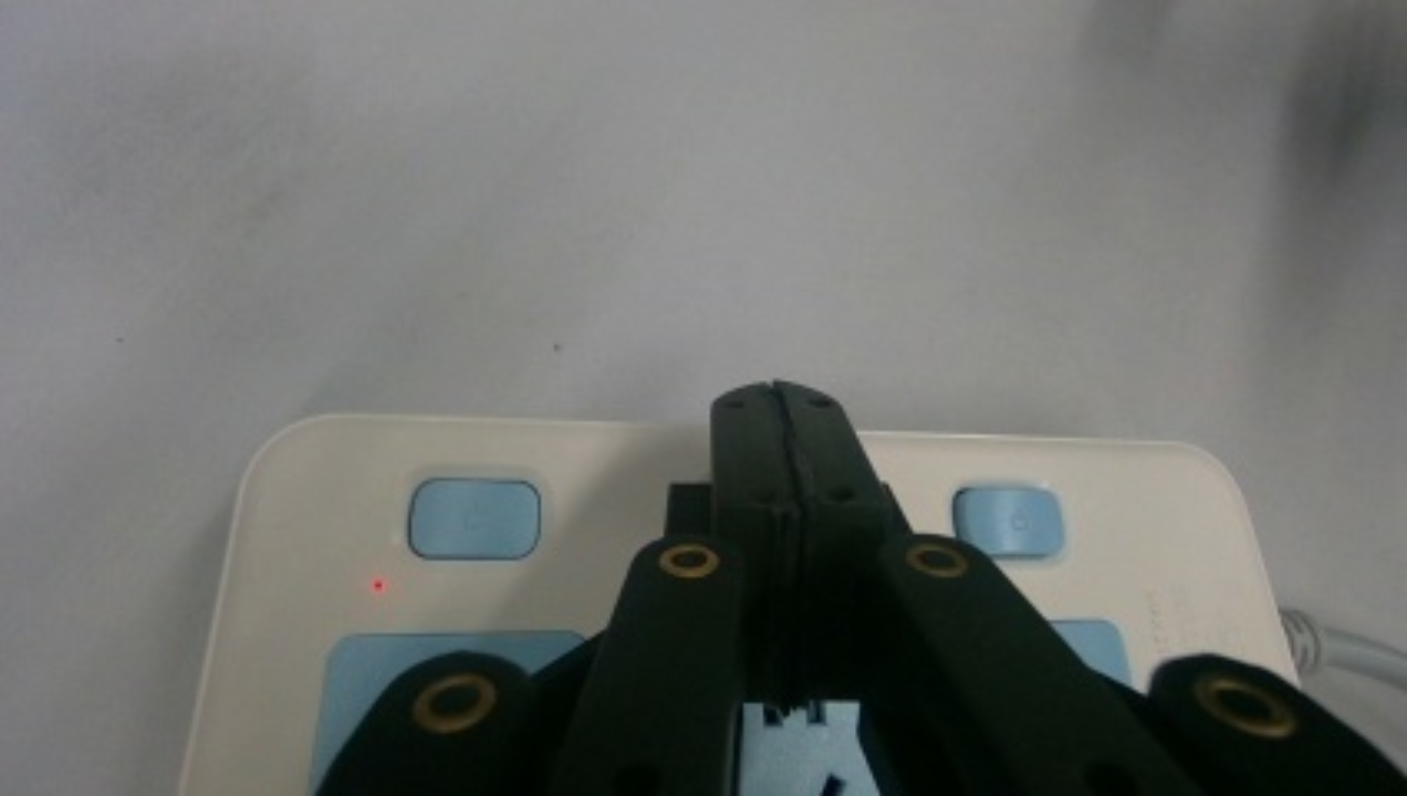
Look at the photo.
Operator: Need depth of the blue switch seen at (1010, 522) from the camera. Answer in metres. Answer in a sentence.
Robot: From where the picture was taken, the blue switch seen at (1010, 522) is about 0.119 metres away.
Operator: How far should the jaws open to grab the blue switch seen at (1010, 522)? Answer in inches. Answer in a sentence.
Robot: The estimated width of the blue switch seen at (1010, 522) is 0.4 inches.
